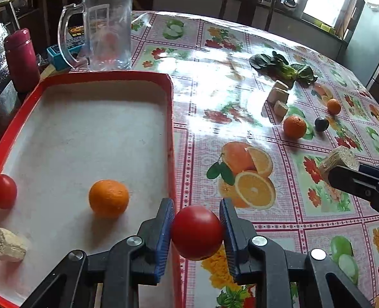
extra depth of the red tray at (171, 141) over the surface at (248, 264): 13 cm
camera depth of the surface at (261, 224): 18 cm
the red tomato at (196, 236) → the red tray at (171, 141) length: 12 cm
camera depth of the red tomato at (196, 236): 9 cm
range to the surface at (277, 143): 25 cm
the surface at (277, 143) / the surface at (228, 164) distance: 9 cm
